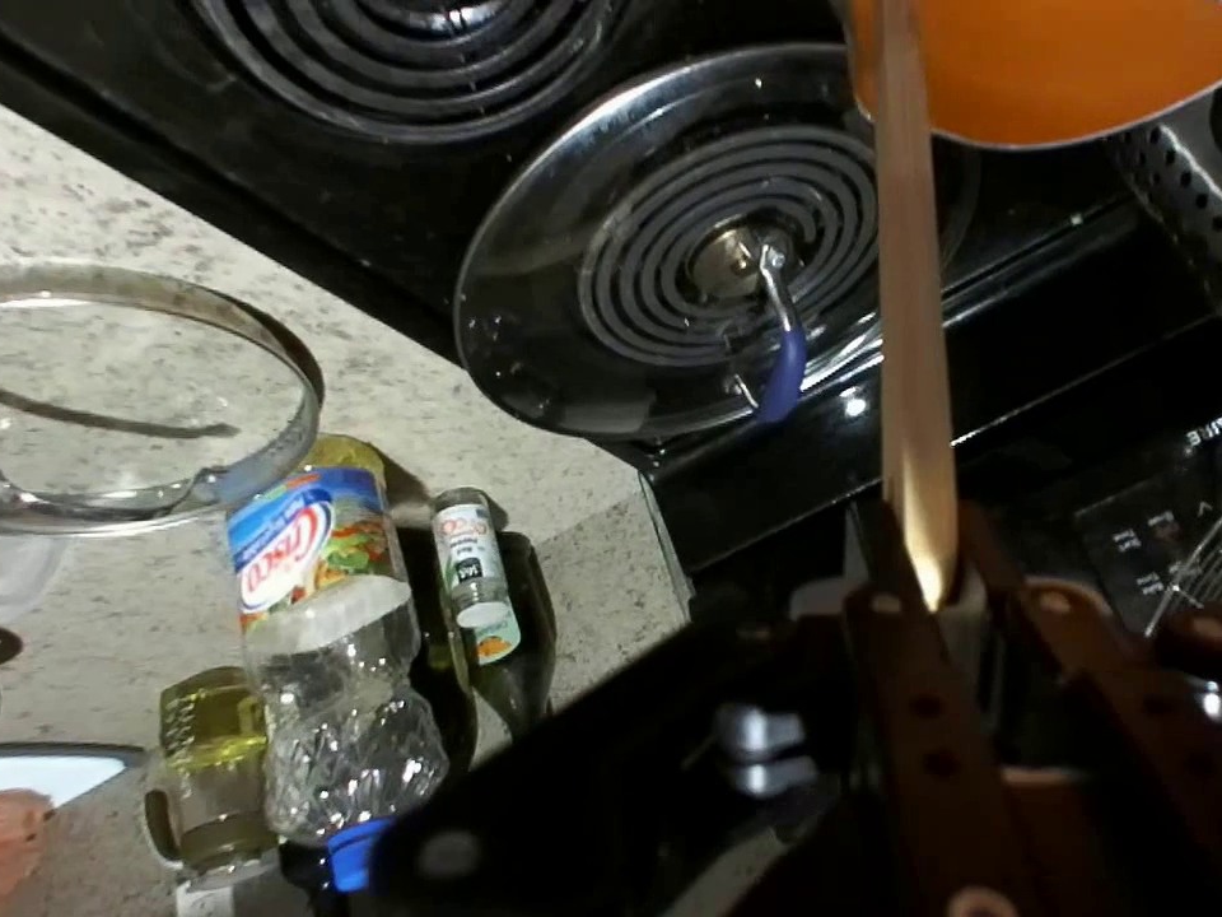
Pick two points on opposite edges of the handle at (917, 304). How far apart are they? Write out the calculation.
Real span ≈ 1.1 cm
Endpoints: (880, 307), (942, 303)
Apparent span = sqrt((942 - 880)^2 + (307 - 303)^2) = 62 px
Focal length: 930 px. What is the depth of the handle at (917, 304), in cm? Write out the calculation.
Depth = focal length * real span / apparent span = 930 * 1.1 / 62 = 16.5 cm
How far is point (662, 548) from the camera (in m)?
0.764
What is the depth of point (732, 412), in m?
0.648
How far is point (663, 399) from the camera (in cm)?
62.2
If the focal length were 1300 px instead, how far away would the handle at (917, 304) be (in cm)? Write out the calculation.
Depth = focal length * real span / apparent span = 1300 * 1.1 / 62 = 23.1 cm
